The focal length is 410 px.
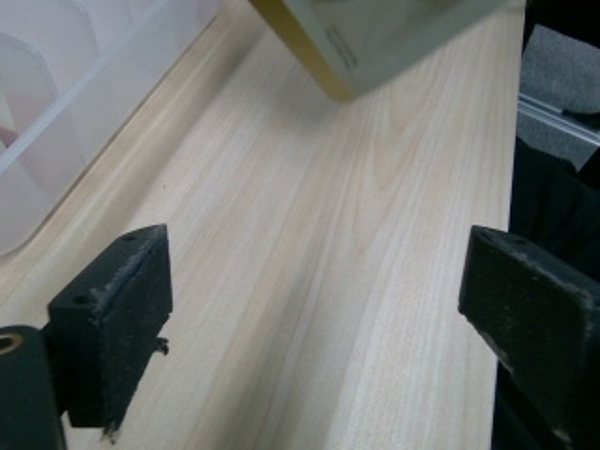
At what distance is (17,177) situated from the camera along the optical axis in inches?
4.96

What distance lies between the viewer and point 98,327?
6.3cm

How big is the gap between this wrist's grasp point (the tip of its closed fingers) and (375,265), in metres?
0.078

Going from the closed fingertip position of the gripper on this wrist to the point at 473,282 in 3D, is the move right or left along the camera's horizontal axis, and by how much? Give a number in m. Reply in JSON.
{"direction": "right", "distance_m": 0.034}

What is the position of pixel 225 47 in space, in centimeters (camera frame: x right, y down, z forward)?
(-4.4, -10.4, 23.6)

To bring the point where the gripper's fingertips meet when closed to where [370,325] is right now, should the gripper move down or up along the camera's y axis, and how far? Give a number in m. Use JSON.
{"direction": "down", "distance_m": 0.034}

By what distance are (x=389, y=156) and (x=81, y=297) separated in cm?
18.1

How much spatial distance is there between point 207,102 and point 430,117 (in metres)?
0.128

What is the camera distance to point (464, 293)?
3.78 inches

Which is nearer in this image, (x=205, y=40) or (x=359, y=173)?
(x=359, y=173)

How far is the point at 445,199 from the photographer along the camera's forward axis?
0.696ft

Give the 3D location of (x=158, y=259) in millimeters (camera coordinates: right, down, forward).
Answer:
(-31, 8, 88)

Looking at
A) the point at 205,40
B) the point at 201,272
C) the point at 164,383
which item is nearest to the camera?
the point at 164,383

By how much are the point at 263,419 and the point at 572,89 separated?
5.560 ft

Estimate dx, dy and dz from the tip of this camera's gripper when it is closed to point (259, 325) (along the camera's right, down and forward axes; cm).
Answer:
(-2.0, 3.2, 4.7)

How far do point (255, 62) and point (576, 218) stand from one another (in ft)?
0.873

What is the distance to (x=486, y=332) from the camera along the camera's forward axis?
3.48 inches

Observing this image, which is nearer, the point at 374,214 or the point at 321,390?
the point at 321,390

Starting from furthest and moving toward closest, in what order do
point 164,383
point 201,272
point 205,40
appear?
1. point 205,40
2. point 201,272
3. point 164,383

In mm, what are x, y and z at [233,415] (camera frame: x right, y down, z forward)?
(-24, 68, 144)

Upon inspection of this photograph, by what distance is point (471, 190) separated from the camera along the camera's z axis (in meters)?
0.218

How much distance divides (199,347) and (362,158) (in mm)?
125

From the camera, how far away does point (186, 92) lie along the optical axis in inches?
8.42

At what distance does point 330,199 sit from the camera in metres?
0.198

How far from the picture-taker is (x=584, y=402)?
0.066 meters

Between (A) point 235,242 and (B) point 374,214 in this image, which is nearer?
(A) point 235,242
